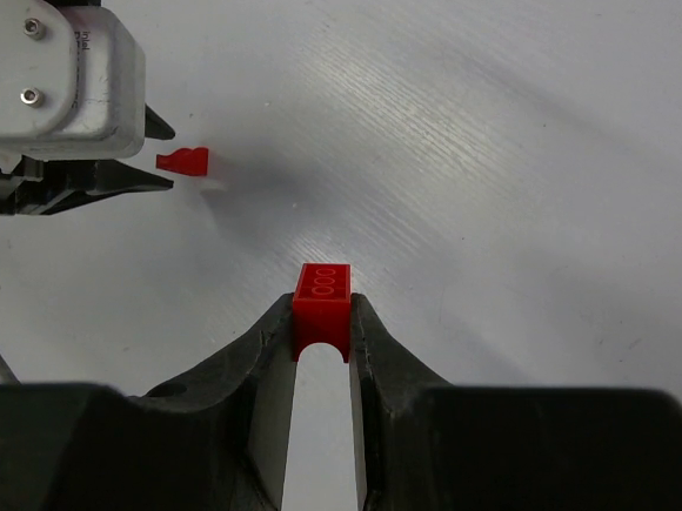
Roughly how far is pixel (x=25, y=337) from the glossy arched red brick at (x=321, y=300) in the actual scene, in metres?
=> 0.382
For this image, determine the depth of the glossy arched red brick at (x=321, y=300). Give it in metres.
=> 0.126
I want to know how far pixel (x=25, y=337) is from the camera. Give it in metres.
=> 0.393
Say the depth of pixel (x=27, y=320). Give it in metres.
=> 0.392
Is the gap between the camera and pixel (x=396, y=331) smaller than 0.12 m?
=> no
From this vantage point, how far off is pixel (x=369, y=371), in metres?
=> 0.085
